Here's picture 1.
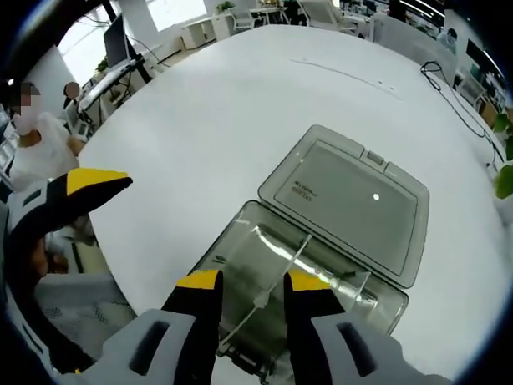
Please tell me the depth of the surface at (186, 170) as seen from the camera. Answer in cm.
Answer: 22.5 centimeters
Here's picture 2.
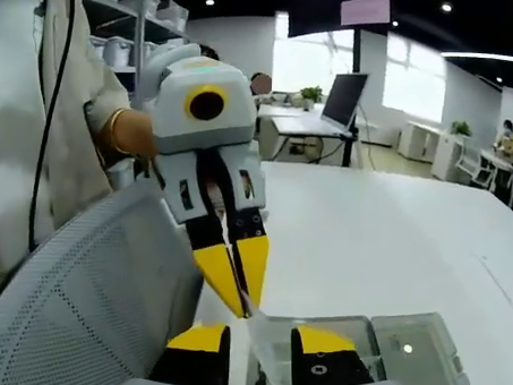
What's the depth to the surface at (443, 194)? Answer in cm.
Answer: 65.1 centimeters
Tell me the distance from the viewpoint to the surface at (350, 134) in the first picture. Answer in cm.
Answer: 21.2 centimeters
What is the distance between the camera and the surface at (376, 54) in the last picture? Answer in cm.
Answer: 373.3 centimeters
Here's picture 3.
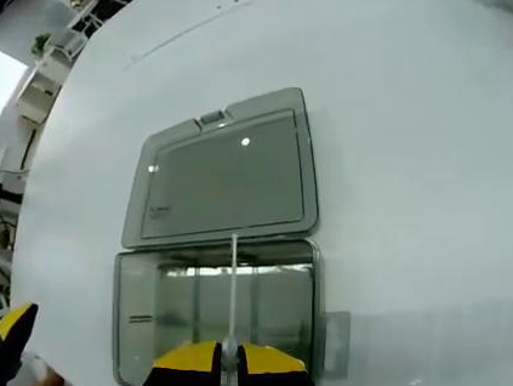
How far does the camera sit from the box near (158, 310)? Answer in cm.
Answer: 20.4 centimeters
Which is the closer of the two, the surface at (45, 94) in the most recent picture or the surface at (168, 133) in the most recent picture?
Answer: The surface at (168, 133) in the most recent picture
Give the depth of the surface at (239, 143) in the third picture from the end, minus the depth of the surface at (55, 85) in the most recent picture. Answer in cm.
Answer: -274.4 centimeters
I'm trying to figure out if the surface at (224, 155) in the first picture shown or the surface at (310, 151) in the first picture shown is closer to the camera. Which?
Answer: The surface at (310, 151) in the first picture shown
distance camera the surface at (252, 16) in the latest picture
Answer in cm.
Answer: 30.4 centimeters
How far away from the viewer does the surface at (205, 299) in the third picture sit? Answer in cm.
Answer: 19.0 centimeters
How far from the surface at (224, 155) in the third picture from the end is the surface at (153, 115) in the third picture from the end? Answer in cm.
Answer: 24.5 centimeters
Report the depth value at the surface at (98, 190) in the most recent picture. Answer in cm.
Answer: 31.1 centimeters
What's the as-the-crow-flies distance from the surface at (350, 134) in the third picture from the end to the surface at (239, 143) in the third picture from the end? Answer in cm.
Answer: 15.5 centimeters
